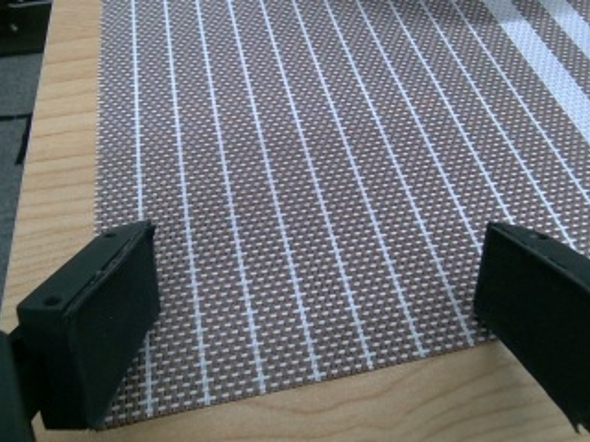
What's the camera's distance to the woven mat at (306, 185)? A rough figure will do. 12 cm
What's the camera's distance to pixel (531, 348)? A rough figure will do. 7 cm
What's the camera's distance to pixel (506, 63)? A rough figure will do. 15 cm
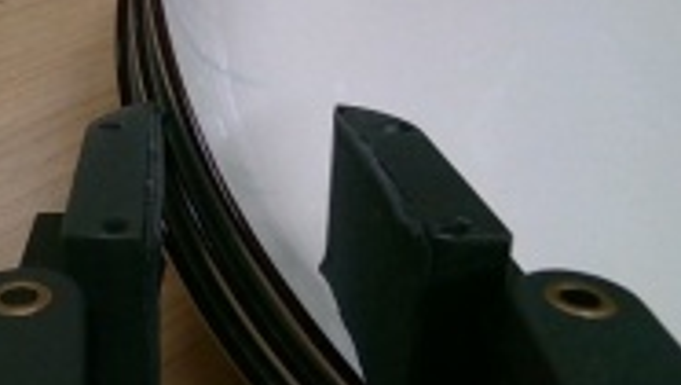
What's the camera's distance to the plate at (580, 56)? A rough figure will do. 20 cm
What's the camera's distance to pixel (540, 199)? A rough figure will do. 18 cm
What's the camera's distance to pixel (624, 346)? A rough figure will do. 7 cm
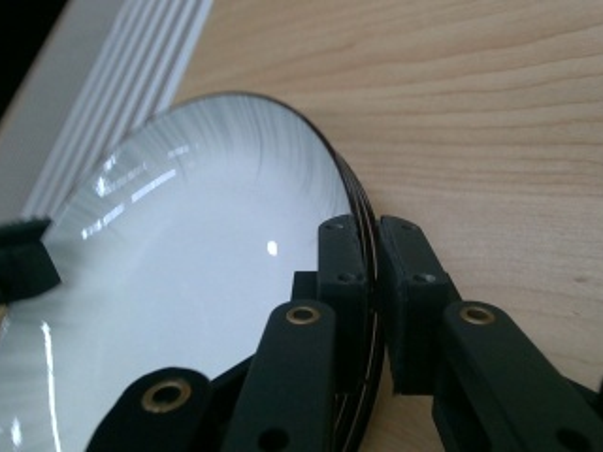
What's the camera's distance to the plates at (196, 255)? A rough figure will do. 19 cm
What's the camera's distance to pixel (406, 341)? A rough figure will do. 7 cm
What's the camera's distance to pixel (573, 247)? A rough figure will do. 12 cm
